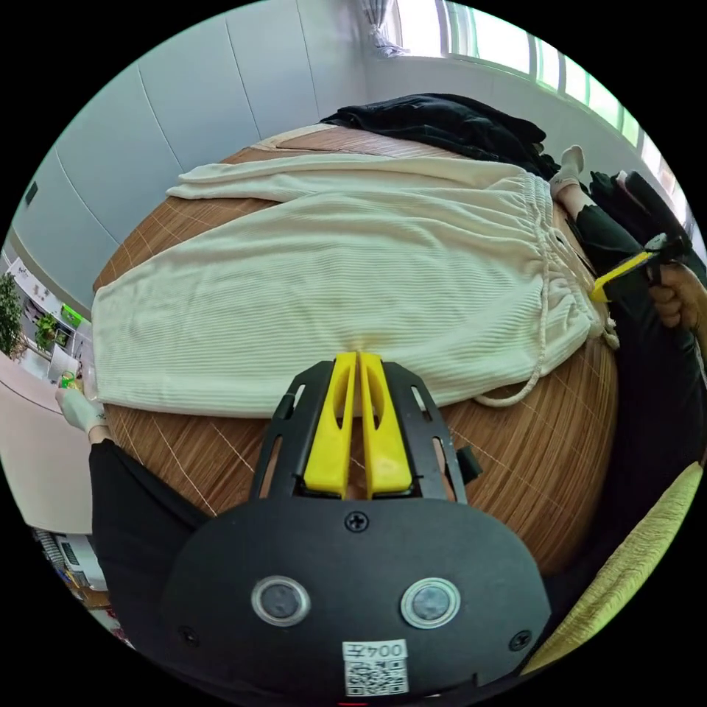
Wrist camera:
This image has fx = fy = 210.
How much extra distance from the camera does the point at (436,244) have compared with the point at (220,501)?
(1) 0.159 m (2) 0.027 m (3) 0.088 m (4) 0.049 m
Answer:
(3)
How much extra distance from the camera does the point at (264,223) have compared with the point at (221,408)?
(1) 0.053 m (2) 0.101 m
Answer:
(2)
How much extra distance from the camera does the point at (494,215) have compared with the point at (491,482)?
(1) 0.061 m (2) 0.041 m (3) 0.092 m (4) 0.027 m
Answer:
(3)
How far is the point at (543,329) from where the picture was taken?
(1) 0.740 m (2) 0.112 m (3) 0.394 m (4) 0.210 m
Answer:
(4)
What is the distance between the point at (221,408) and the point at (220,501), measured point to point?
(1) 0.116 m (2) 0.079 m (3) 0.054 m (4) 0.037 m
Answer:
(1)
Q: distance between the point at (264,223) and the point at (436,244)?
(1) 1.090 m (2) 0.149 m (3) 0.562 m (4) 0.290 m
Answer:
(4)
